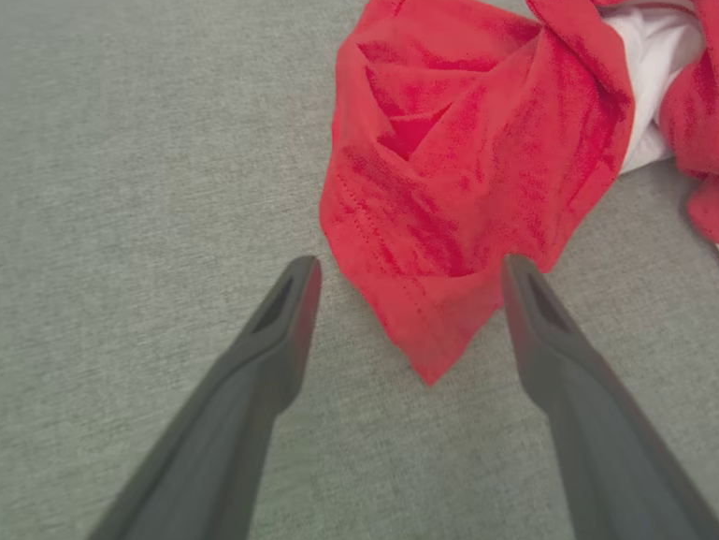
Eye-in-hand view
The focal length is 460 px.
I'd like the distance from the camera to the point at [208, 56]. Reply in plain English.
From the viewpoint of this photo, the point at [208, 56] is 23.4 cm away.
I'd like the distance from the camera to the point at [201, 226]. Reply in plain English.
From the viewpoint of this photo, the point at [201, 226] is 18.6 cm away.
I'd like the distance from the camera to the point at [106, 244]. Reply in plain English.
From the viewpoint of this photo, the point at [106, 244] is 18.5 cm away.
